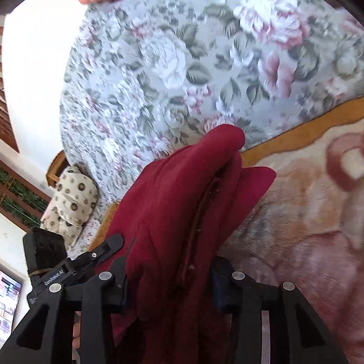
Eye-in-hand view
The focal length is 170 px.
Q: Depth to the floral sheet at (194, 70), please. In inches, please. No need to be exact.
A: 11 inches.
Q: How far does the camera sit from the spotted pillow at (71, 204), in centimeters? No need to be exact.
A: 64 centimeters.
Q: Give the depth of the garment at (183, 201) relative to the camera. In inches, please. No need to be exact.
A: 4 inches.
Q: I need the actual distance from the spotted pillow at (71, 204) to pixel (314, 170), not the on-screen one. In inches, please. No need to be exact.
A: 31 inches.
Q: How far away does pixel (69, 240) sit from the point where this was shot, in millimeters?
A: 613 millimeters.
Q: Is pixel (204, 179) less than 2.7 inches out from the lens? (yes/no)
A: No.
